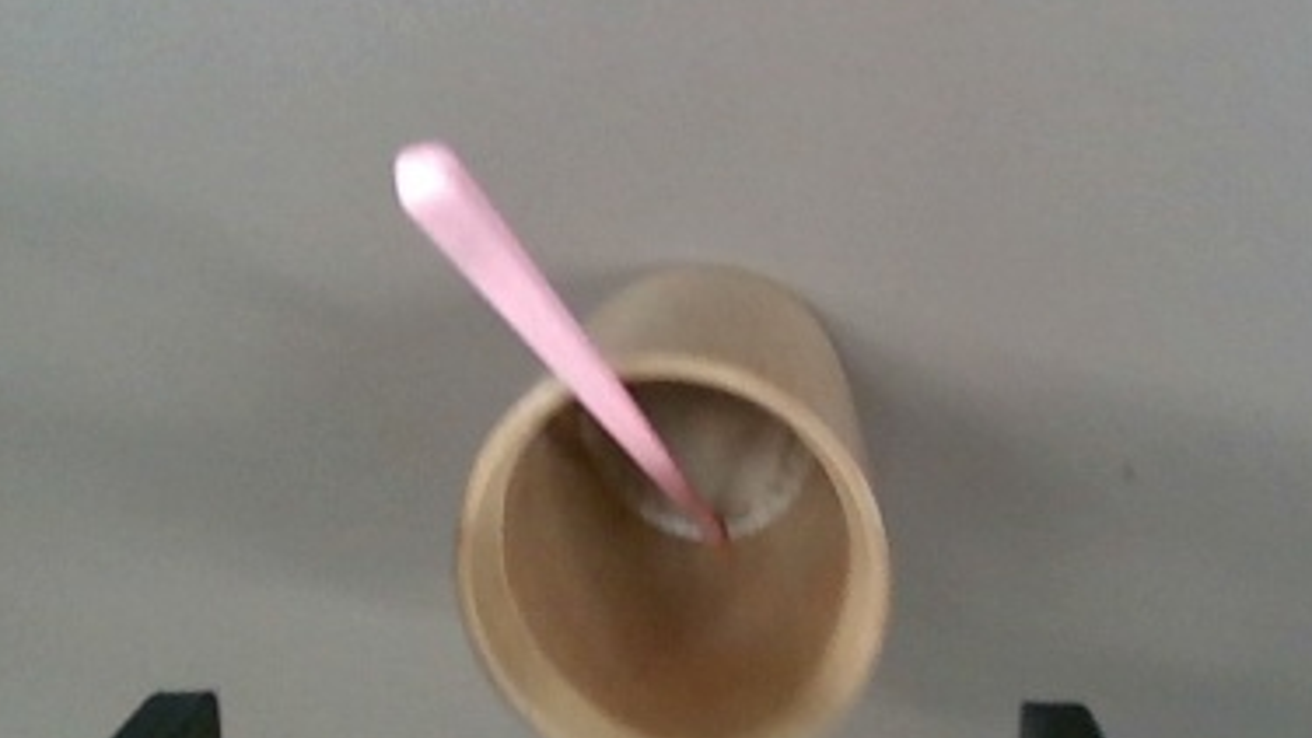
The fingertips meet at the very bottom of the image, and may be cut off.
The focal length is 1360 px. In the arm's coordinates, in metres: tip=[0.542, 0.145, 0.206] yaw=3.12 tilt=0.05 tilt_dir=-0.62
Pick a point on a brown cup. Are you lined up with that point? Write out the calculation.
Brown cup: at (676, 550)
Going straight down, the gripper lands at: (704, 396)
Error right in the image ≈ -0.007 m
Error up in the image ≈ -0.039 m
Image right, in the arm's axes = (cos(yaw), sin(yaw)) = (cos(3.12), sin(3.12)) = (-1.000, 0.022)
Image up, in the arm's axes = (-sin(yaw), cos(yaw)) = (-0.022, -1.000)
Move = error right * image right + error up * image up = -0.007 * (-1.000, 0.022) + (-0.039) * (-0.022, -1.000) = (0.008, 0.039) m
Target = tip + move = (0.542, 0.145) + (0.008, 0.039) = (0.550, 0.184) m
Distance to move = sqrt(0.008^2 + 0.039^2) = 0.040 m
Lined up (within 0.02 m)? 0.040 >= 0.02, so no
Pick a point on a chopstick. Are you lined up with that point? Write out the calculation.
Chopstick: at (551, 337)
Going straight down, the gripper lands at: (704, 396)
Error right in the image ≈ -0.017 m
Error up in the image ≈ 0.041 m
Image right, in the arm's axes = (cos(yaw), sin(yaw)) = (cos(3.12), sin(3.12)) = (-1.000, 0.022)
Image up, in the arm's axes = (-sin(yaw), cos(yaw)) = (-0.022, -1.000)
Move = error right * image right + error up * image up = -0.017 * (-1.000, 0.022) + 0.041 * (-0.022, -1.000) = (0.016, -0.041) m
Target = tip + move = (0.542, 0.145) + (0.016, -0.041) = (0.558, 0.104) m
Distance to move = sqrt(0.016^2 + (-0.041)^2) = 0.044 m
Lined up (within 0.02 m)? 0.044 >= 0.02, so no
